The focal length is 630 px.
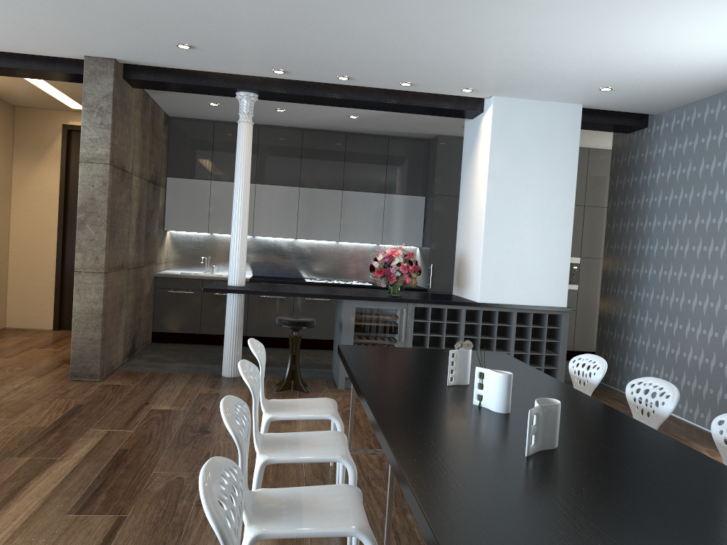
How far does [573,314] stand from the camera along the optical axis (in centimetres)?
883

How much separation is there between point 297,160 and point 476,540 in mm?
7563

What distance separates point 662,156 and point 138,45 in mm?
5143

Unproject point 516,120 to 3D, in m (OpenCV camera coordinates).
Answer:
(1.53, -1.51, 6.28)

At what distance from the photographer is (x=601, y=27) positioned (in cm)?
423

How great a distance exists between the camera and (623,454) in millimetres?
2289

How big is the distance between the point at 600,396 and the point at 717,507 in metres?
5.10

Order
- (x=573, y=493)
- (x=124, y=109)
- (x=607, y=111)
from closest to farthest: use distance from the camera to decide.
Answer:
(x=573, y=493)
(x=124, y=109)
(x=607, y=111)

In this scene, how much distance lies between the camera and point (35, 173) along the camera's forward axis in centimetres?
849

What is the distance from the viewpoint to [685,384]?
5.87 metres

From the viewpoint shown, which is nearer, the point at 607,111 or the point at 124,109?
the point at 124,109

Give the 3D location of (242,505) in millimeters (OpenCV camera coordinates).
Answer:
(-325, 627, 1693)

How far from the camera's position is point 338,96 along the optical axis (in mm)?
6329

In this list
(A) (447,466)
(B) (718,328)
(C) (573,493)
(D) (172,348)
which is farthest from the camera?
(D) (172,348)

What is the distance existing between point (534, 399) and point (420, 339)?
11.6ft

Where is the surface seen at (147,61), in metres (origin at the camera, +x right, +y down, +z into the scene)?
(-1.99, -1.94, 5.80)

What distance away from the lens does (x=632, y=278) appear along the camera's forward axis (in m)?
6.86

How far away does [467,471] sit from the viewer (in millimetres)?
2005

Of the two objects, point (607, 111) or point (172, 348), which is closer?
point (607, 111)

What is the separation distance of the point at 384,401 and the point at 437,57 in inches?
130

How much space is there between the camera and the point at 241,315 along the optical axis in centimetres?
647

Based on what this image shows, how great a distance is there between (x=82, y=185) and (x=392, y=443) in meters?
4.66

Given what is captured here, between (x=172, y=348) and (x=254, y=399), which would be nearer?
(x=254, y=399)
